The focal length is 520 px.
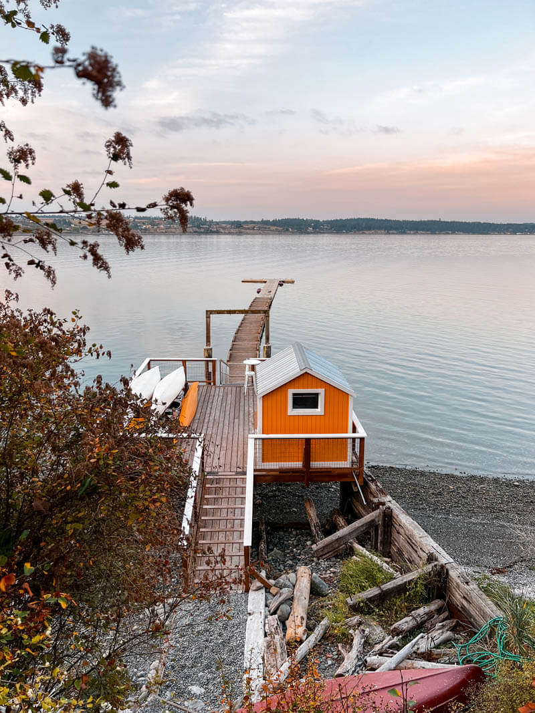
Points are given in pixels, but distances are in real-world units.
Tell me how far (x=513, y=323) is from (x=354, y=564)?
42.2 metres

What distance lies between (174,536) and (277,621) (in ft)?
14.1

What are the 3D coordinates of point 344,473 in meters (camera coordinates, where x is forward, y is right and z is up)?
(12.01, 1.78, -2.73)

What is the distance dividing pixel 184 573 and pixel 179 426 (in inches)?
69.9

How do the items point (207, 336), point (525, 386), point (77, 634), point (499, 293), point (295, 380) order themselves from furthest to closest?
point (499, 293)
point (525, 386)
point (207, 336)
point (295, 380)
point (77, 634)

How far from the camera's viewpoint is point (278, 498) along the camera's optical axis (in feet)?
52.3

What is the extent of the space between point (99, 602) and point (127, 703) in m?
0.79

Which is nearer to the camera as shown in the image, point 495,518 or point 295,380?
point 295,380

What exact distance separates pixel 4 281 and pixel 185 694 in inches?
2668

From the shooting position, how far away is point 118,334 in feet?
136

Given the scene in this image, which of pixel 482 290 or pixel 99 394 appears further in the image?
pixel 482 290

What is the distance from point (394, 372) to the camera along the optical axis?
32.9 meters

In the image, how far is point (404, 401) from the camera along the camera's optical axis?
28188 millimetres

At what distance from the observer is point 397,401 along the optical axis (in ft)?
92.4

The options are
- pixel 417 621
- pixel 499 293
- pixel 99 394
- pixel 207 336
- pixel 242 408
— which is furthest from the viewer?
pixel 499 293

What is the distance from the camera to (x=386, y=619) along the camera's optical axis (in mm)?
8234

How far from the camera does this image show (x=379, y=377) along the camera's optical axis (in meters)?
32.0

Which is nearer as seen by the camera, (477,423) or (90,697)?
(90,697)

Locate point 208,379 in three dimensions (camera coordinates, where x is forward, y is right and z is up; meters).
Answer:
(17.78, -2.02, -0.78)

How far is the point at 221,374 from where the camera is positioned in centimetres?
1880

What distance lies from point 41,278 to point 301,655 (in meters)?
74.5

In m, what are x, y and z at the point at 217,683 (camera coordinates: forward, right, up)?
(6.83, -0.66, -4.33)

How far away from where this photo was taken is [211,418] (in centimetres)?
1433
